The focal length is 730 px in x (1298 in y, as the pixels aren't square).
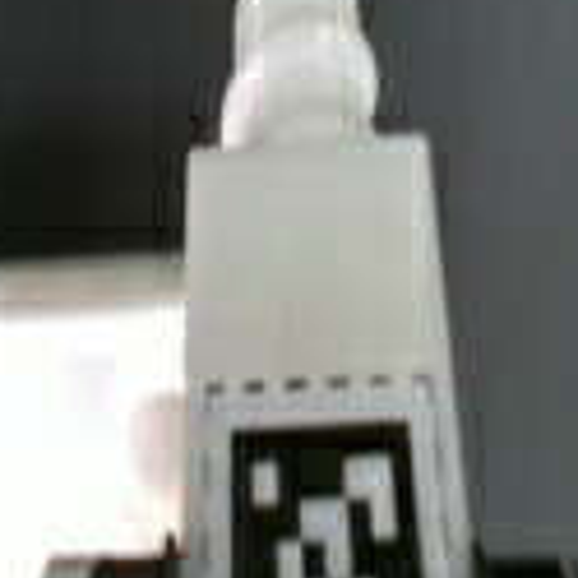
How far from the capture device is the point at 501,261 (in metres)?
0.217

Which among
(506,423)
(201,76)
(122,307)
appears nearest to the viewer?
(122,307)

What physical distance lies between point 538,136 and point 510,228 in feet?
0.056

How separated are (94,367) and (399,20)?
0.102 m

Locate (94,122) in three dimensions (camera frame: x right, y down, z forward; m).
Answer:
(-0.053, -0.025, 0.196)

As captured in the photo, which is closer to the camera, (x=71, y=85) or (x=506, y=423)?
(x=71, y=85)

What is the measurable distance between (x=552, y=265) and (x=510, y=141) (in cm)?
2.5

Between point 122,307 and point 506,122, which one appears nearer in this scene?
point 122,307

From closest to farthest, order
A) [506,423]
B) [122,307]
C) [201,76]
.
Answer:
[122,307] < [201,76] < [506,423]

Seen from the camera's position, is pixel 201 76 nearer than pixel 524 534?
Yes

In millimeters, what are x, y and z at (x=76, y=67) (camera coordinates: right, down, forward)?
(-57, -34, 193)

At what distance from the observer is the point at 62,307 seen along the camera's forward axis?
0.588 feet

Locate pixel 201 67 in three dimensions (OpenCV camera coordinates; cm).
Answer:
(-2.4, -3.4, 19.8)

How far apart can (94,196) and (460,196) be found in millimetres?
104

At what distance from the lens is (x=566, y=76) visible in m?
0.213

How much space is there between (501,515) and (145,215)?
118 mm

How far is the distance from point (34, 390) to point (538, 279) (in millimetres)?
146

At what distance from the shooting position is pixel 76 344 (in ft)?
0.575

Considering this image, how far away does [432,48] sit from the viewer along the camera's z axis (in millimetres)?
207

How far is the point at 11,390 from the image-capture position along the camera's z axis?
20.0 centimetres

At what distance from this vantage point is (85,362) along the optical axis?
202 mm

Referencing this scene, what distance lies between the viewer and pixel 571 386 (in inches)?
8.82

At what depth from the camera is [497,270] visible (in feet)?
0.713
